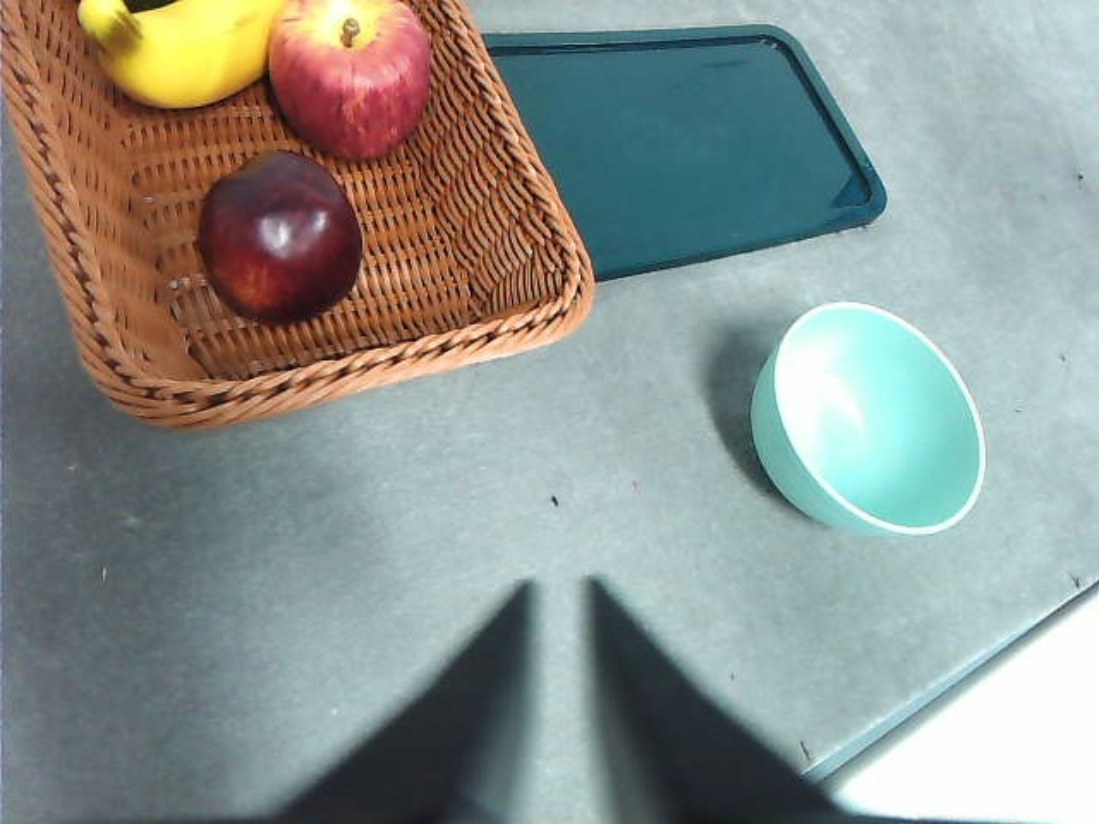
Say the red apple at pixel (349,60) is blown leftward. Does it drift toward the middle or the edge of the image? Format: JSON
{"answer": "the edge"}
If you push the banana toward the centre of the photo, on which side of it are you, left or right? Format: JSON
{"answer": "left"}
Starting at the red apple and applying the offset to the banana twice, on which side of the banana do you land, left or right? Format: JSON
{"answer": "left"}
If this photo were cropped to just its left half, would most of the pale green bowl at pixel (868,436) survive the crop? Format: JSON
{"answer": "no"}
